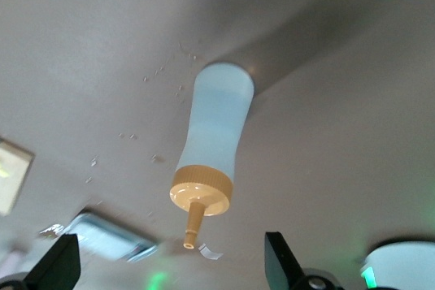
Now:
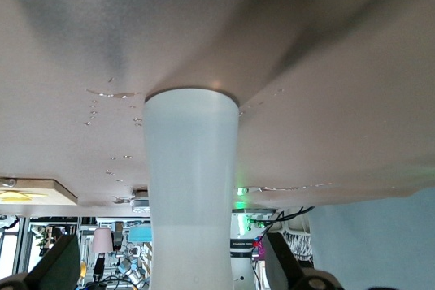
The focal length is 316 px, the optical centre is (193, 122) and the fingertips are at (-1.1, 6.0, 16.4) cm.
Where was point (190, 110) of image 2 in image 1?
[230, 84]
